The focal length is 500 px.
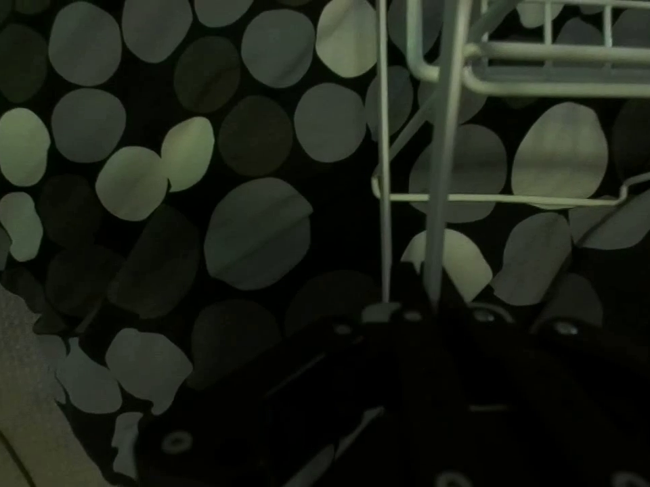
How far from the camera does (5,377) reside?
1083mm

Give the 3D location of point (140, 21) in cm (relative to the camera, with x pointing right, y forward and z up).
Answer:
(-13.3, 35.9, 16.0)

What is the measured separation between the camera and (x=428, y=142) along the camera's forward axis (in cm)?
37.3

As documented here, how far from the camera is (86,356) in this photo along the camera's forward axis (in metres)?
0.414

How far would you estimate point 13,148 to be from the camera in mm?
373

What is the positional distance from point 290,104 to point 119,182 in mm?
139

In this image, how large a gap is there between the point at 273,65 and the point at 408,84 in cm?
10.0

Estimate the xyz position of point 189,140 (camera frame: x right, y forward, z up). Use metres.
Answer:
(-0.097, 0.354, 0.074)

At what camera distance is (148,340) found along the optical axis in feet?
1.232

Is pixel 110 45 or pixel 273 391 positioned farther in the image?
pixel 110 45

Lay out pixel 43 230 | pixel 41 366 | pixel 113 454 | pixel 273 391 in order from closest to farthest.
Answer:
pixel 273 391, pixel 43 230, pixel 113 454, pixel 41 366

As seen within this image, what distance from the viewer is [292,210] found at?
1.164ft

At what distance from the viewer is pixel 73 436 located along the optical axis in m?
1.093

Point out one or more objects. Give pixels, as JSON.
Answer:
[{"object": "white coat hanger", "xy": [447, 149]}]

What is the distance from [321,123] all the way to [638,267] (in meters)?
0.253

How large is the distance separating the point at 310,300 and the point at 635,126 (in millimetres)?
290

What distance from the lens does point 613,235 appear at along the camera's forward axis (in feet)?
1.216

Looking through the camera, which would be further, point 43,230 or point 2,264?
point 2,264
